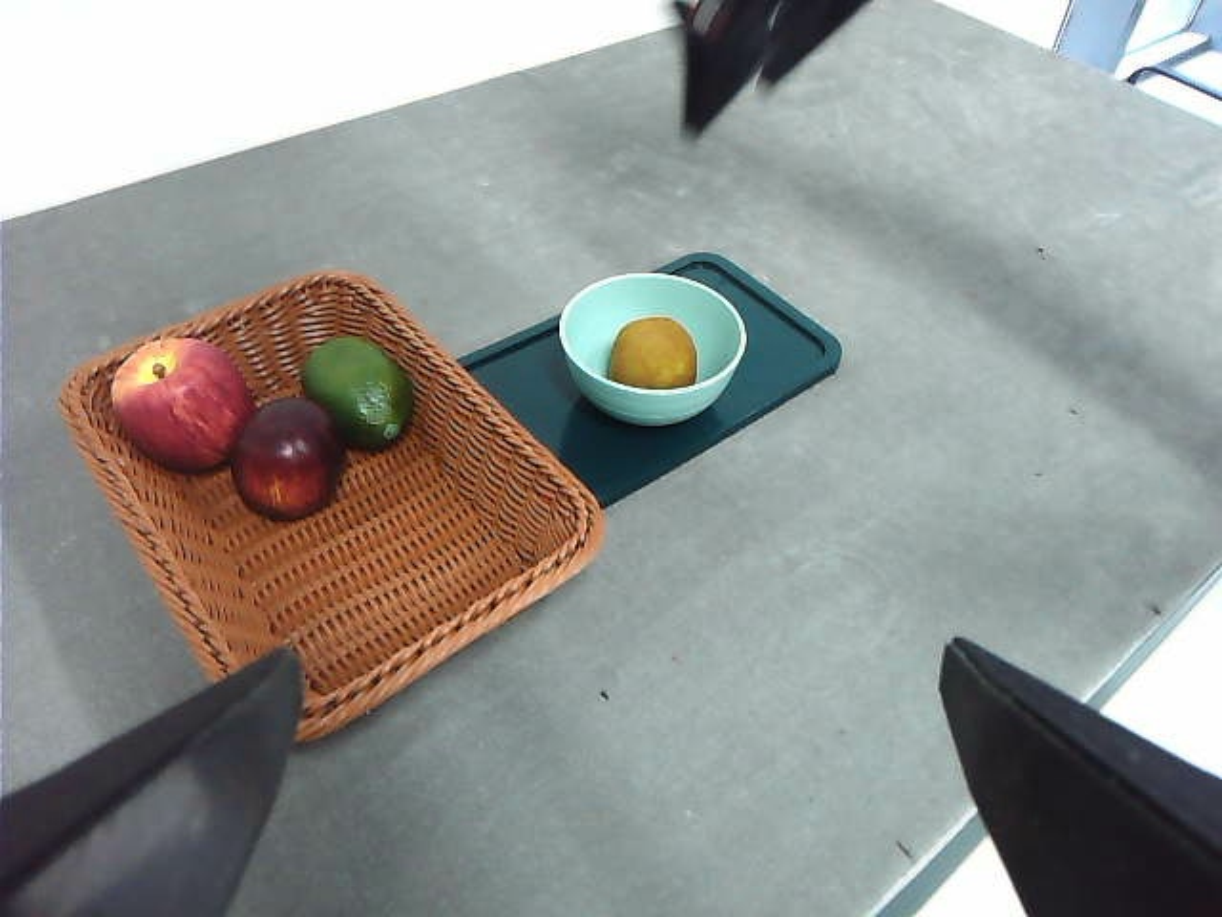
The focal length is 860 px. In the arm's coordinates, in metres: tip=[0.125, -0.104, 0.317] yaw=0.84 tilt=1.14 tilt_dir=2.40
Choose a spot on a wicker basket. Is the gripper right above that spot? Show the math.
Wicker basket: at (384, 554)
Where the gripper would land: below the image
Offset right in the image ≈ -0.133 m
Offset up in the image ≈ 0.245 m
Image right, in the arm's axes = (cos(yaw), sin(yaw)) = (cos(0.84), sin(0.84)) = (0.667, 0.745)
Image up, in the arm's axes = (-sin(yaw), cos(yaw)) = (-0.745, 0.667)
Move = offset right × image right + offset up × image up = -0.133 × (0.667, 0.745) + 0.245 × (-0.745, 0.667) = (-0.271, 0.064) m
Goal = tip + move = (0.125, -0.104) + (-0.271, 0.064) = (-0.146, -0.040) m
Length of the move = √((-0.271)² + 0.064²) = 0.278 m
Lined up (within 0.02 m)? 0.278 ≥ 0.02, so no
